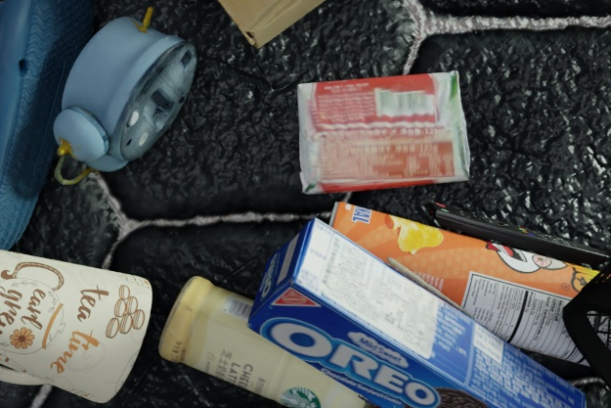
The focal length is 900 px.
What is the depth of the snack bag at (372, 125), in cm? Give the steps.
Edge pixels: (299, 140), (466, 126)
Real span ≈ 11.6 cm
Span in pixels = sqrt((466 - 299)^2 + (140 - 126)^2) = 168 px
Depth = focal length * real span / span in pixels = 900 * 11.6 / 168 = 62.1 cm
